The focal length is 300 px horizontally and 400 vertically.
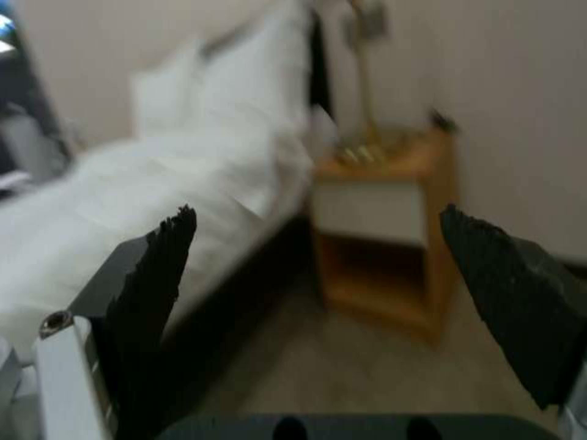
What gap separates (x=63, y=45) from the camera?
2609 millimetres

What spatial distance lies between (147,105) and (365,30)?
1210mm

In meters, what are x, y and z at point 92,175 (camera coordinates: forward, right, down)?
(1.284, -0.884, -0.154)

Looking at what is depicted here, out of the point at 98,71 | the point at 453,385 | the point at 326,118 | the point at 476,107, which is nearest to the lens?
the point at 453,385

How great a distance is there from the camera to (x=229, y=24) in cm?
146.7

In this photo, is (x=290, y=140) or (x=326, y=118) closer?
(x=290, y=140)

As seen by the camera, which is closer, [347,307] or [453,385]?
[453,385]

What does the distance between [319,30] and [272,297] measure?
2.832ft

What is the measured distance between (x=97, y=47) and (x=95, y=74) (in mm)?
236

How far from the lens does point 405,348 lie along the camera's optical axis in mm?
936

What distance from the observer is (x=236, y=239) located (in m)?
0.82

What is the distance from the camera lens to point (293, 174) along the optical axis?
882 millimetres

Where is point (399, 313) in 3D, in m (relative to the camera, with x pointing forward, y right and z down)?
(0.954, 0.331, 0.217)

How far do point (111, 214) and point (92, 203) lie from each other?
231mm

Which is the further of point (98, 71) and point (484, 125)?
point (98, 71)

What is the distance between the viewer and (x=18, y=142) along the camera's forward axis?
357.4 centimetres

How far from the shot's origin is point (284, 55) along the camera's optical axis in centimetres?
112.6

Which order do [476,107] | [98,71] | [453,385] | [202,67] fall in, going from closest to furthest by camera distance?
[453,385]
[476,107]
[202,67]
[98,71]

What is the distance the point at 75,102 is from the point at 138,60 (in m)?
1.40

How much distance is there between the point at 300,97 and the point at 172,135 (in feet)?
1.62

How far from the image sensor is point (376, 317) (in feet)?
3.33

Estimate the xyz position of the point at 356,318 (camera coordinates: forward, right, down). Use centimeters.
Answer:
(108.5, 22.1, 26.1)

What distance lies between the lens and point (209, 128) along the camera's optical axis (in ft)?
3.10
